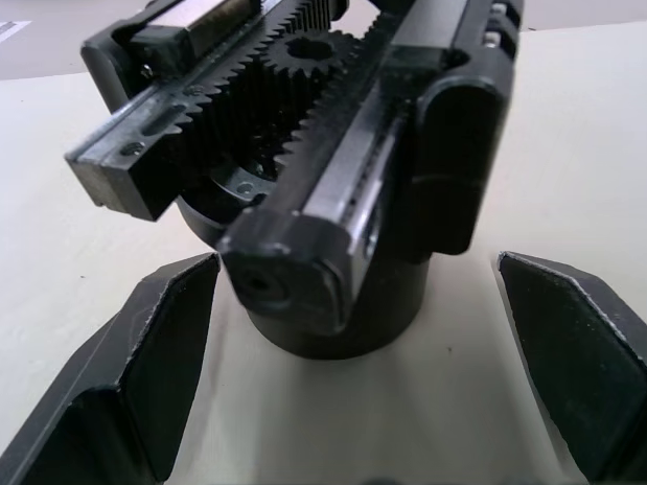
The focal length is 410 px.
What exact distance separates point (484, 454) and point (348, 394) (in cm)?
3.0

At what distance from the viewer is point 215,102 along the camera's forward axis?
0.063 metres

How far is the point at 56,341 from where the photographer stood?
0.113 metres

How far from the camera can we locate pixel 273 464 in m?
0.086

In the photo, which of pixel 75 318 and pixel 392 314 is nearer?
pixel 392 314

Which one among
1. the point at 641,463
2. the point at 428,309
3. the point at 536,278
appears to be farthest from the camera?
the point at 428,309

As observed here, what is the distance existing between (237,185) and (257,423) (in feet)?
0.183

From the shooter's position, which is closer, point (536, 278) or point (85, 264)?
point (536, 278)

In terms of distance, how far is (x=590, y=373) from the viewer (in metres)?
0.066

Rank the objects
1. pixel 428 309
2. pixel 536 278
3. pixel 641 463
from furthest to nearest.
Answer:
pixel 428 309 → pixel 536 278 → pixel 641 463

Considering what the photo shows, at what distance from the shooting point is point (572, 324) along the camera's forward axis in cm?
7.1

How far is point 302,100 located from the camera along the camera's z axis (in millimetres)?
69

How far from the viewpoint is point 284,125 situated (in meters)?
0.073

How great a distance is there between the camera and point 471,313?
0.338 ft

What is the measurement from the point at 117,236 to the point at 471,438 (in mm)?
122

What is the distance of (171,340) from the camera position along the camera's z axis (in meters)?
0.071

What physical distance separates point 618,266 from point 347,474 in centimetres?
8.8

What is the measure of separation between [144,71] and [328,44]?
3.1 cm

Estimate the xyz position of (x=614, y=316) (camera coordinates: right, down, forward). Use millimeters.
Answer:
(46, 12, 64)

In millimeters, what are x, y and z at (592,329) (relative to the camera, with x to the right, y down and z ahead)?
(44, 14, 66)

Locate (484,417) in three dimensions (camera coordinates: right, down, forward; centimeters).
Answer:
(3.4, 3.7, 8.7)

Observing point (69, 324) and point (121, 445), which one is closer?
point (121, 445)

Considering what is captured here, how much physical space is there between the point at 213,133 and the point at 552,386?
7.6cm
